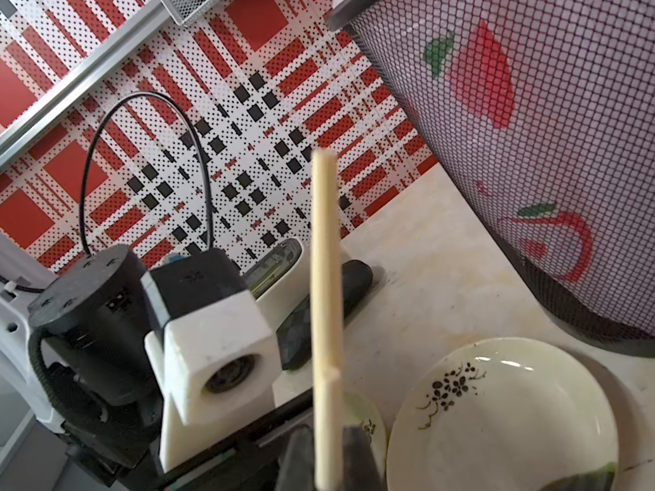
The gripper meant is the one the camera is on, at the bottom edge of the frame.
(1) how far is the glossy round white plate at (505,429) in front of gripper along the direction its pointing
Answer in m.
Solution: 0.141 m.
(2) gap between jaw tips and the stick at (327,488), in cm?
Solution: 2.0 cm.
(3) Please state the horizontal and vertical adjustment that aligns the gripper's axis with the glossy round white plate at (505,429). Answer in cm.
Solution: Right: 12.2 cm, down: 16.0 cm.
